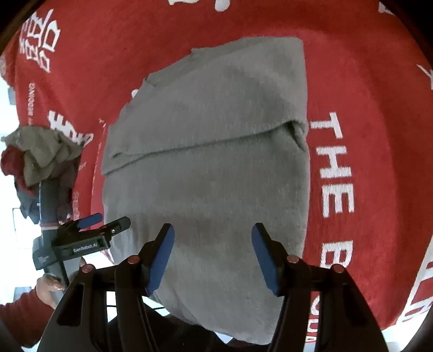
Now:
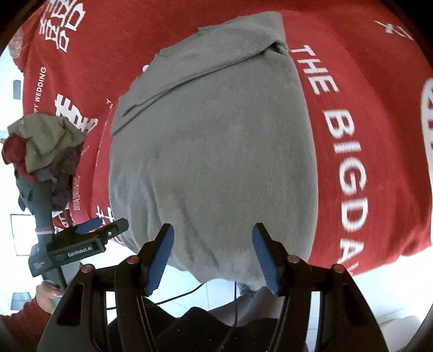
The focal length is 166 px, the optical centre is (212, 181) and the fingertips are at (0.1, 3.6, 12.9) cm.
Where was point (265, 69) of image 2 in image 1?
[268, 168]
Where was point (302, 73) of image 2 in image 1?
[316, 179]
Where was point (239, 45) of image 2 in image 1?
[239, 107]
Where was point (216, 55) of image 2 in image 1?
[208, 117]
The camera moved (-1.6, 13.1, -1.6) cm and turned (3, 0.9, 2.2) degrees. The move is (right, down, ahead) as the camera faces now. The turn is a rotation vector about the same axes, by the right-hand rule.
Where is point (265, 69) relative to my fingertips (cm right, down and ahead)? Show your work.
Same point in image 1: (268, 168)
Lens distortion: too large to triangulate
Depth ≈ 16.2 cm
Right of the camera ≈ 6.5 cm
Down from the camera ≈ -13.7 cm
Offset = (right, down, depth) - fingertips = (6.5, -13.7, 16.2) - (0.1, 3.6, 12.9) = (6.4, -17.3, 3.3) cm
Between the fingers? no
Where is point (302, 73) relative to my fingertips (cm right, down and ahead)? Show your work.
Same point in image 1: (316, 179)
Lens distortion: too large to triangulate
Depth ≈ 14.9 cm
Right of the camera ≈ 11.1 cm
Down from the camera ≈ -13.3 cm
Offset = (right, down, depth) - fingertips = (11.1, -13.3, 14.9) - (0.1, 3.6, 12.9) = (11.0, -16.9, 2.0) cm
Between the fingers? no
